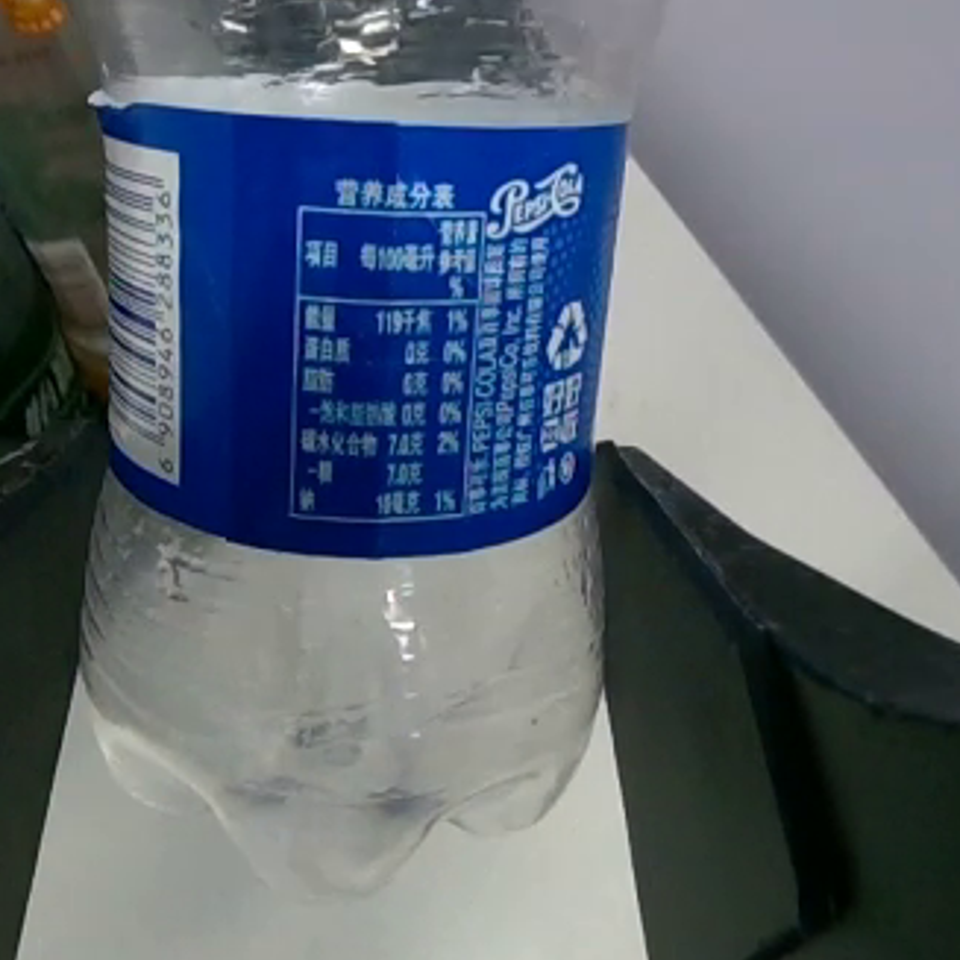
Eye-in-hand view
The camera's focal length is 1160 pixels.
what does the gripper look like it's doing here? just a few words gripping a plastic bottle
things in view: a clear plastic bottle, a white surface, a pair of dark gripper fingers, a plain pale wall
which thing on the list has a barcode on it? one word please bottle
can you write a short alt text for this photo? a clear plastic bottle with a printed wrapper sits between two dark gripper fingers above a white surface.
